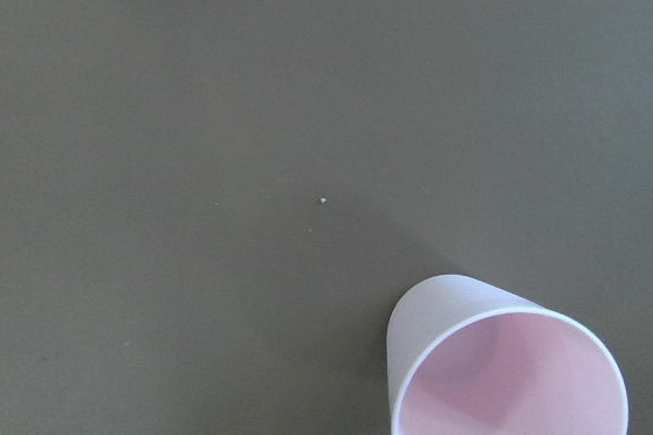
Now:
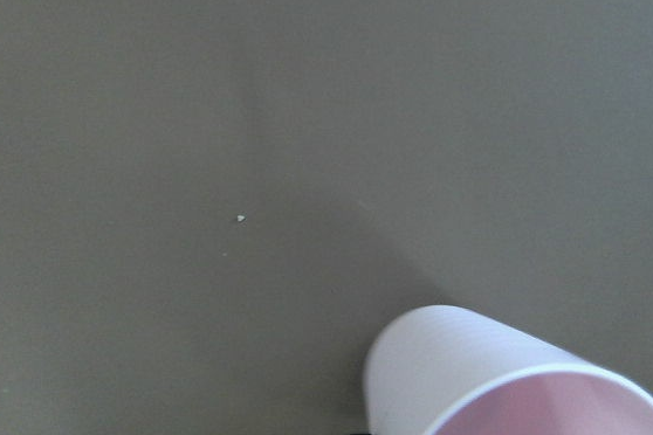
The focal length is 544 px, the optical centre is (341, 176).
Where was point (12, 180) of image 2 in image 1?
[134, 168]
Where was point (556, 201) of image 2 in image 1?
[589, 187]
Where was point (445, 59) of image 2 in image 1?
[496, 66]
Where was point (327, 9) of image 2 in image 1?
[398, 25]
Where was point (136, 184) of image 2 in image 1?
[238, 171]
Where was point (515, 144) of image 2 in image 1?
[555, 138]
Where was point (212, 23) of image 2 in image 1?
[303, 37]
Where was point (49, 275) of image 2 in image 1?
[164, 247]
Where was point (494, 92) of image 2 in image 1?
[537, 95]
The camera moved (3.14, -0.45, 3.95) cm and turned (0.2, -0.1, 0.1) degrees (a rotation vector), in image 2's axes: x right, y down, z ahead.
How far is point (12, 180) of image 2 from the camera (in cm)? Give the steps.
In image 1: (134, 168)
Lens distortion: small
Corrected for the turn = (134, 168) rotated by (-0.2, 0.1, -0.1) degrees = (135, 170)
Parallax in x = 135 - 12 = 123 px
Pixels from centre = 135 - 341 = -206 px
Depth = (focal length * move right - pixels from centre * move ahead) / parallax = (544 * 3.14 - (-206) * 3.95) / 123 = (1708.16 - (-813.7)) / 123 = 2521.86 / 123 = 20.5 cm
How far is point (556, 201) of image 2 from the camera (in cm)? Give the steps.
In image 1: (589, 187)
Lens distortion: small
Corrected for the turn = (589, 187) rotated by (-0.2, 0.1, -0.1) degrees = (590, 188)
Parallax in x = 590 - 556 = 34 px
Pixels from centre = 590 - 341 = 249 px
Depth = (focal length * move right - pixels from centre * move ahead) / parallax = (544 * 3.14 - 249 * 3.95) / 34 = (1708.16 - 983.55) / 34 = 724.61 / 34 = 21.3 cm
